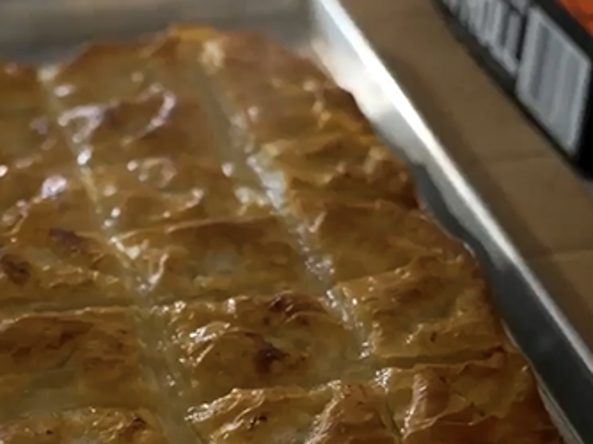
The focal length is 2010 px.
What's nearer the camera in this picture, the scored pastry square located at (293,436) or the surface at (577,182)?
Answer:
scored pastry square located at (293,436)
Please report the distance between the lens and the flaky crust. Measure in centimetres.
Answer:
64.7
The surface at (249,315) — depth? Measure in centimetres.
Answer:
64.6
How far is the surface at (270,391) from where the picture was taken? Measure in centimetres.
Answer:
61.7
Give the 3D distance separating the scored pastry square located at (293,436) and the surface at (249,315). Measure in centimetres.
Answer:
5.6
